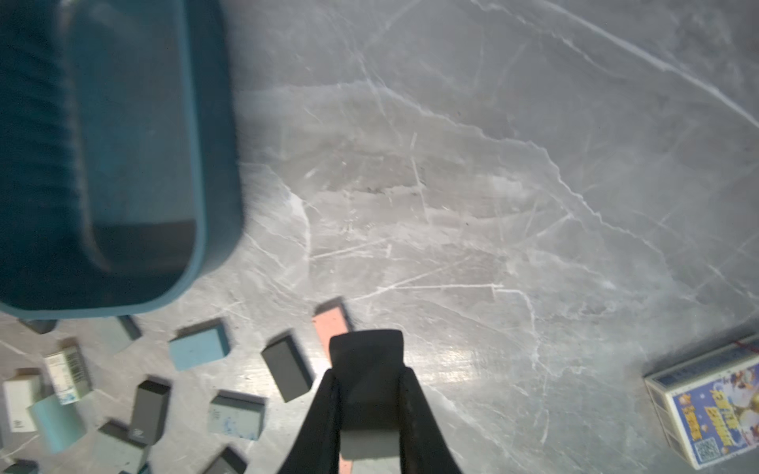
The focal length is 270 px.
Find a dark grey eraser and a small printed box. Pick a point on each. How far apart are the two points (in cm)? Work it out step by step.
Dark grey eraser: pixel (151, 399), depth ≈ 22.5 cm
Small printed box: pixel (64, 364), depth ≈ 22.6 cm
Offset across the image ≈ 7.9 cm
Depth offset = 22.6 − 22.5 = 0.1 cm
Straight-line distance = √(offset across the image² + depth offset²) = √(7.9² + 0.1²) = 7.9 cm
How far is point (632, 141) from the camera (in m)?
0.201
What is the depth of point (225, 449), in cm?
23.1
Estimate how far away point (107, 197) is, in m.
0.222
